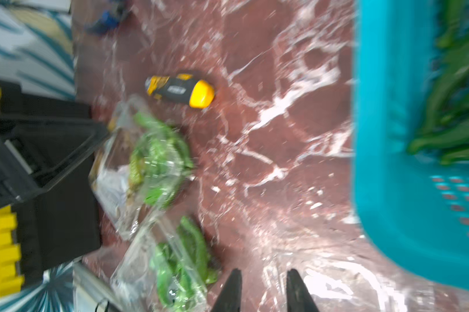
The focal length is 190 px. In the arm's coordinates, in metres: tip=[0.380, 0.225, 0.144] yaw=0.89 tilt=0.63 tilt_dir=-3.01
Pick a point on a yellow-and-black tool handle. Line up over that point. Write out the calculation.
Yellow-and-black tool handle: pixel (180, 88)
Where the gripper would land: (319, 214)
Offset right in the picture: about -0.185 m
Offset up in the picture: about 0.145 m
Picture right, in the arm's axes = (cos(yaw), sin(yaw)) = (cos(0.89), sin(0.89)) = (0.629, 0.777)
Picture up, in the arm's axes = (-sin(yaw), cos(yaw)) = (-0.777, 0.629)
Move = offset right * picture right + offset up * picture up = -0.185 * (0.629, 0.777) + 0.145 * (-0.777, 0.629) = (-0.229, -0.053) m
Goal = tip + move = (0.380, 0.225) + (-0.229, -0.053) = (0.151, 0.172) m
Distance to move = sqrt((-0.229)^2 + (-0.053)^2) = 0.235 m
Lined up already (within 0.02 m)? 0.235 >= 0.02, so no
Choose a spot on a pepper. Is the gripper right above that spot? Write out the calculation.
Pepper: pixel (453, 136)
Where the gripper would land: (319, 214)
Offset right in the picture: about 0.099 m
Offset up in the picture: about 0.071 m
Picture right, in the arm's axes = (cos(yaw), sin(yaw)) = (cos(0.89), sin(0.89)) = (0.629, 0.777)
Picture up, in the arm's axes = (-sin(yaw), cos(yaw)) = (-0.777, 0.629)
Move = offset right * picture right + offset up * picture up = 0.099 * (0.629, 0.777) + 0.071 * (-0.777, 0.629) = (0.007, 0.122) m
Goal = tip + move = (0.380, 0.225) + (0.007, 0.122) = (0.387, 0.347) m
Distance to move = sqrt(0.007^2 + 0.122^2) = 0.122 m
Lined up (within 0.02 m)? 0.122 >= 0.02, so no
